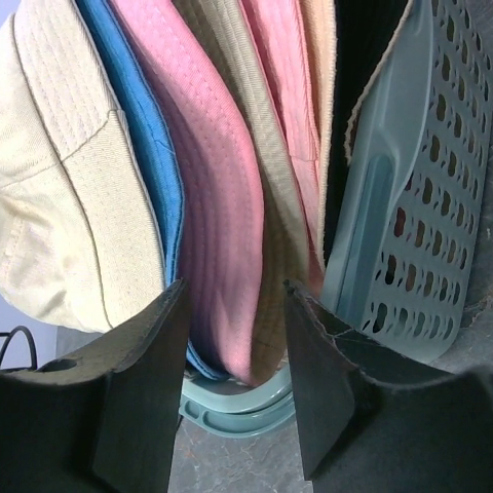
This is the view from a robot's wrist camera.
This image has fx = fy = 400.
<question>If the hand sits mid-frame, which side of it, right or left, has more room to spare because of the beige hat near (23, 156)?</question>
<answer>right</answer>
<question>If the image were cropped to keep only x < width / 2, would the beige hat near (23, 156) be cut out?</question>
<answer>no</answer>
